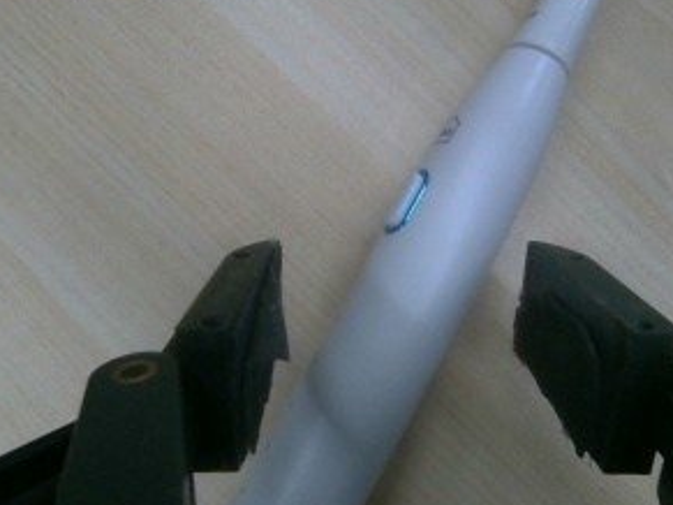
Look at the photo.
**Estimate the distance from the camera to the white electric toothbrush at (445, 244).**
109 mm

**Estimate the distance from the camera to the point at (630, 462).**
71 mm

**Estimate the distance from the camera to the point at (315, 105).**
132 mm

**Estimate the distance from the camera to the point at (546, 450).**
122 mm

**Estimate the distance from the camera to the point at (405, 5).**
132 mm

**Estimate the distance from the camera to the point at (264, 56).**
133 mm

